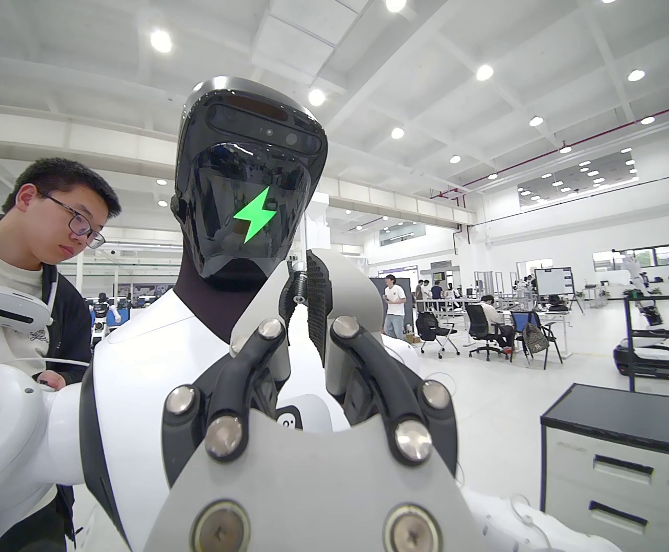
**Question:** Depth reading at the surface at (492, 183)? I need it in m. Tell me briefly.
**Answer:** 6.10 m.

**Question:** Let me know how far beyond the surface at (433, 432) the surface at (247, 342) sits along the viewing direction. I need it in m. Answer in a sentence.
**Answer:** The gap is 0.02 m.

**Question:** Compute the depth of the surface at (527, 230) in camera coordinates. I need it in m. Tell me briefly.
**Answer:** 5.82 m from the camera.

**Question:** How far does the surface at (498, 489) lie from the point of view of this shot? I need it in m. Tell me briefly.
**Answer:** Maybe 1.41 m.

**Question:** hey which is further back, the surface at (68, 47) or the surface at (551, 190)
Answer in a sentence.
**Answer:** That would be the surface at (551, 190).

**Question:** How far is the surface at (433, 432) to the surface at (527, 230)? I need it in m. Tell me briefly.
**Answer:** Best guess: 7.67 m.

